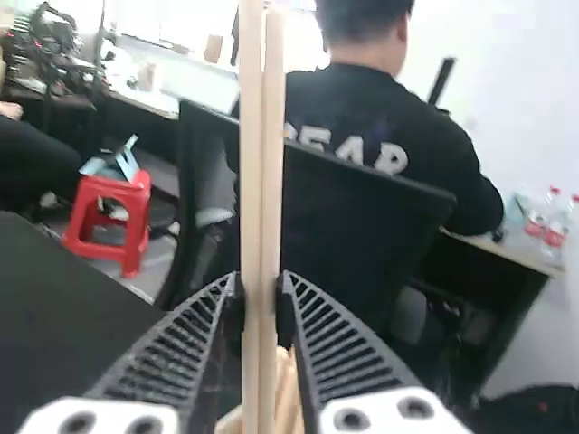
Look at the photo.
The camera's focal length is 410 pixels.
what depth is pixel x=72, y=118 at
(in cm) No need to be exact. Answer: Around 176cm.
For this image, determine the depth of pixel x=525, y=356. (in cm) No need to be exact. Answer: About 163cm.
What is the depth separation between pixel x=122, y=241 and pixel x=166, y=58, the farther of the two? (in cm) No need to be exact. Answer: Around 52cm, I think.
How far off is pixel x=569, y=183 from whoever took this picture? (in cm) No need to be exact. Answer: It's about 151cm away.
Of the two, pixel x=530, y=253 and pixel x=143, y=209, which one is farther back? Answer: That's pixel x=143, y=209.
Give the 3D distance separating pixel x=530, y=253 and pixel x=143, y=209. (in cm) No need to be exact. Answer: Around 137cm.
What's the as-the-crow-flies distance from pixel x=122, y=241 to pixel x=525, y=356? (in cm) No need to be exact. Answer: Estimated: 171cm.
